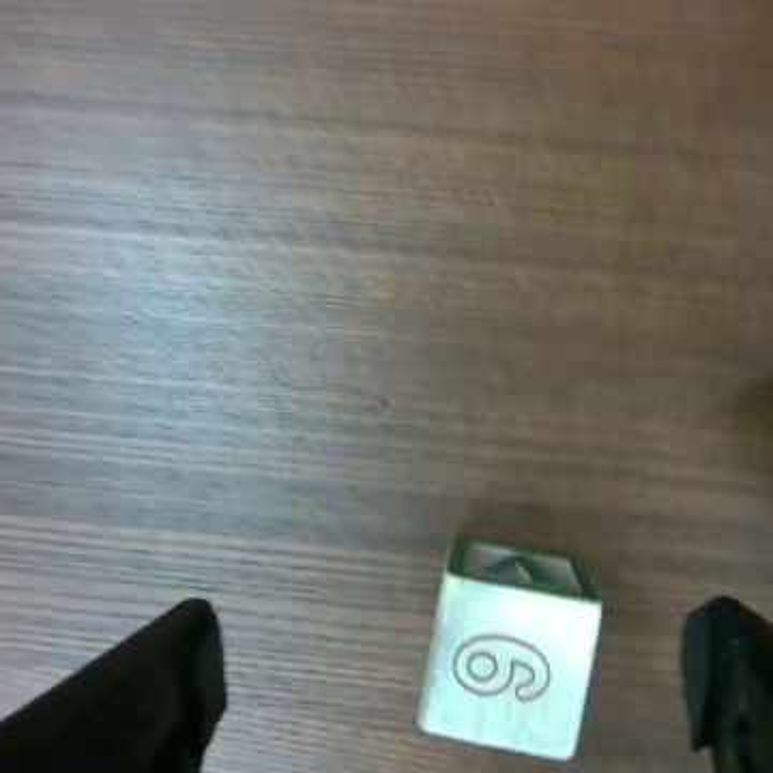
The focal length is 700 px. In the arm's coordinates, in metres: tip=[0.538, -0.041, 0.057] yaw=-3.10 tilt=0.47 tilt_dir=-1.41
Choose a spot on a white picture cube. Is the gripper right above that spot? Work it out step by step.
White picture cube: at (518, 613)
Where the gripper would land: (474, 570)
Error right in the picture ~ 0.009 m
Error up in the picture ~ -0.006 m
Picture right, in the arm's axes = (cos(yaw), sin(yaw)) = (cos(-3.10), sin(-3.10)) = (-0.999, -0.042)
Picture up, in the arm's axes = (-sin(yaw), cos(yaw)) = (0.042, -0.999)
Move = error right * picture right + error up * picture up = 0.009 * (-0.999, -0.042) + (-0.006) * (0.042, -0.999) = (-0.009, 0.006) m
Target = tip + move = (0.538, -0.041) + (-0.009, 0.006) = (0.529, -0.035) m
Length of the move = sqrt((-0.009)**2 + 0.006**2) = 0.011 m
Lined up (within 0.02 m)? 0.011 < 0.02, so yes
